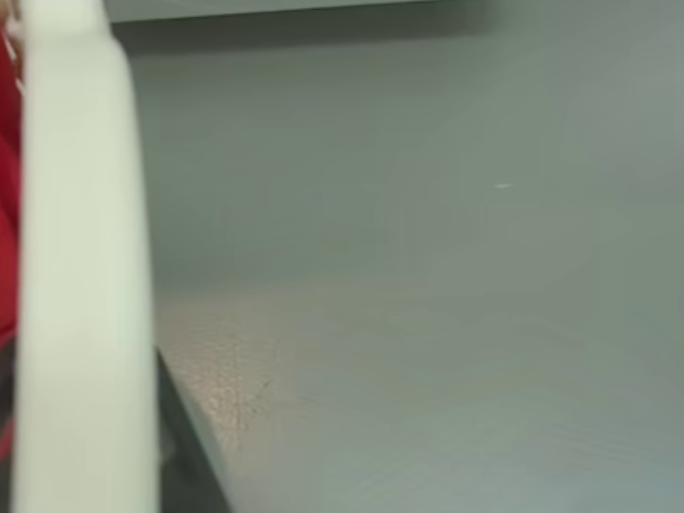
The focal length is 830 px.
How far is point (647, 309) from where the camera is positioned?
342 millimetres

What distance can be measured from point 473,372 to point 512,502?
48 mm

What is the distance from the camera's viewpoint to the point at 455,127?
1.185 feet

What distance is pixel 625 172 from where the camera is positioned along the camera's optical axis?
14.16 inches

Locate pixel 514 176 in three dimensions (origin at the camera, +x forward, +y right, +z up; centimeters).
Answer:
(35.7, 6.3, 3.1)

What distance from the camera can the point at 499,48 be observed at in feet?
1.235

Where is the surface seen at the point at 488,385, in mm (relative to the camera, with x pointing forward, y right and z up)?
(328, 52, -48)

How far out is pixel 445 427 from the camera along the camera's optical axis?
1.051 ft

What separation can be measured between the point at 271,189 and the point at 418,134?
0.224ft

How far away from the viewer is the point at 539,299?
34.1cm

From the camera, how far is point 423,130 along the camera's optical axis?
35.8cm

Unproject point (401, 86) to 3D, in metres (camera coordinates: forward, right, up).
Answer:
(0.364, 0.021, 0.069)

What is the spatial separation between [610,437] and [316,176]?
5.58 inches

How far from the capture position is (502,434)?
323mm

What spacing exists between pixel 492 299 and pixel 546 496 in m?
0.074

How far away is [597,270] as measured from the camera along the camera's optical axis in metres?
0.346

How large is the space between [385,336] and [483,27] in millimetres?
140

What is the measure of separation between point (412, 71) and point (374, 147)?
3.9 centimetres
